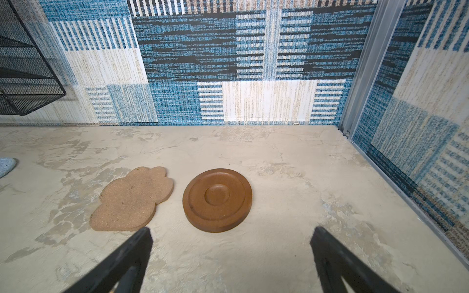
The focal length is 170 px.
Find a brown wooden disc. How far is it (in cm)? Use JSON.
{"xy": [217, 197], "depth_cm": 26.0}
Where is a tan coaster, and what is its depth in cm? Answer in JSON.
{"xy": [131, 196], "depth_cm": 26.7}
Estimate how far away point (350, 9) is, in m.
0.36
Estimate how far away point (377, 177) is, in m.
0.29
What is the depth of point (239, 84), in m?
0.46
